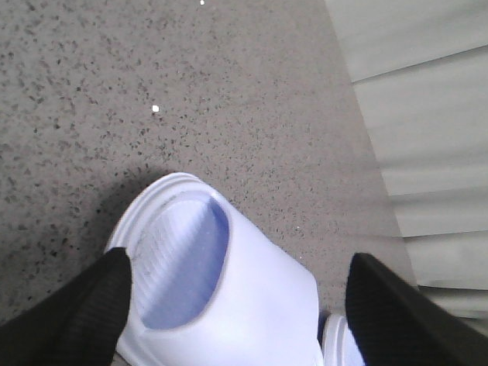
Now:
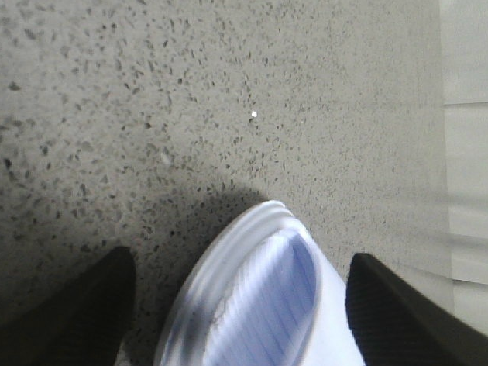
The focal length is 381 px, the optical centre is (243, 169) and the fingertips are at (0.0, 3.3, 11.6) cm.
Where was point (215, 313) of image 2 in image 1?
[135, 252]
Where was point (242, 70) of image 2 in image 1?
[135, 74]
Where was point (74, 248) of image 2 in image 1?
[13, 227]
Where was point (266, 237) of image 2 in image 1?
[174, 197]
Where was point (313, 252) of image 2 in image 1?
[225, 208]
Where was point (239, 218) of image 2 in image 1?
[149, 185]
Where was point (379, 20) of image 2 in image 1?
[262, 18]
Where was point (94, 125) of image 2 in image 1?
[9, 130]
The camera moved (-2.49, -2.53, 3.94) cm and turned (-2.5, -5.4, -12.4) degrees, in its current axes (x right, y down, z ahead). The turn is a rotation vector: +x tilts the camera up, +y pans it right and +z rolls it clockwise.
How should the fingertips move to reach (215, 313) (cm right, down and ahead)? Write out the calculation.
Same point in image 1: (135, 252)
Lens distortion: small
Without the rotation = (135, 252) rotated by (2.5, 5.4, 12.4) degrees = (160, 213)
Parallax in y = 213 - 313 = -100 px
Pixels from centre = 213 - 169 = 44 px
Depth = (focal length * move down - pixels from centre * move ahead) / parallax = (381 * (-2.53) - 44 * 3.94) / (-100) = (-963.93 - 173.36) / (-100) = -1137.29 / (-100) = 11.4 cm
Right of the camera = (x - centre x) * depth / focal length = (215 - 243) * 11.4 / 381 = -0.8 cm
Down from the camera = (y - centre y) * depth / focal length = (313 - 169) * 11.4 / 381 = 4.3 cm
Offset = (right, down, depth) - fingertips = (-0.8, 4.3, 11.4) - (0.0, 3.3, 11.6) = (-0.8, 1.0, -0.2) cm
Between the fingers? yes
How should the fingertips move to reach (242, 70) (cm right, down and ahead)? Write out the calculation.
Same point in image 1: (135, 74)
Lens distortion: small
Without the rotation = (135, 74) rotated by (2.5, 5.4, 12.4) degrees = (196, 41)
Parallax in x = 196 - 242 = -46 px
Pixels from centre = 196 - 243 = -47 px
Depth = (focal length * move right - pixels from centre * move ahead) / parallax = (381 * (-2.49) - (-47) * 3.94) / (-46) = (-948.69 - (-185.18)) / (-46) = -763.51 / (-46) = 16.6 cm
Right of the camera = (x - centre x) * depth / focal length = (242 - 243) * 16.6 / 381 = 0.0 cm
Down from the camera = (y - centre y) * depth / focal length = (70 - 169) * 16.6 / 381 = -4.3 cm
Offset = (right, down, depth) - fingertips = (0.0, -4.3, 16.6) - (0.0, 3.3, 11.6) = (0.0, -7.6, 5.0) cm
Between the fingers? no
